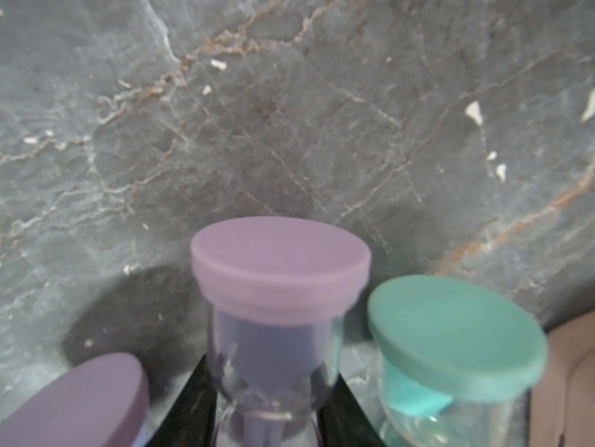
The floor at x=275, y=136 or point x=504, y=260: which one is farther away from the camera?
[1] the floor at x=275, y=136
[2] point x=504, y=260
2
What's the camera's distance to the teal hourglass at x=456, y=337?
[1] 75 mm
[2] 18 mm
[3] 37 mm
[4] 9 mm
1
Taking 160 mm as the threshold, is point x=145, y=65 beyond it from the camera?
[1] No
[2] Yes
1
Checking: how far is point x=302, y=43 from my camera right now?
[1] 129 mm
[2] 41 mm
[3] 73 mm
[4] 24 mm
3
